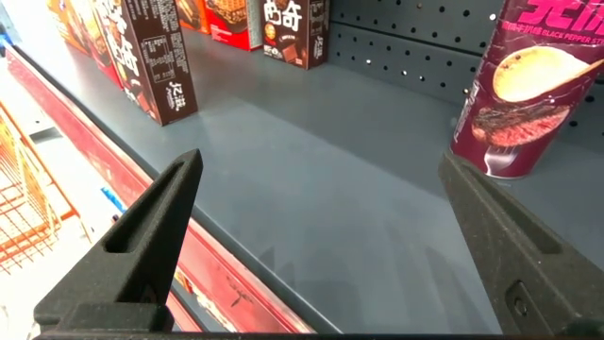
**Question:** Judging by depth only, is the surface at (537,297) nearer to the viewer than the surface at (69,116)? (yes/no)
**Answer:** Yes.

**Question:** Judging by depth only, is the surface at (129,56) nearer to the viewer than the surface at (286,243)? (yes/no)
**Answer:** No.

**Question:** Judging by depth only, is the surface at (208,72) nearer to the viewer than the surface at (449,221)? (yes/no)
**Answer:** No.

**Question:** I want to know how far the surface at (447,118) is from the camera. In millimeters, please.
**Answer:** 360

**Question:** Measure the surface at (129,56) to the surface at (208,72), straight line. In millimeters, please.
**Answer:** 145

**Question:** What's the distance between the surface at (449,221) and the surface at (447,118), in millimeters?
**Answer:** 157

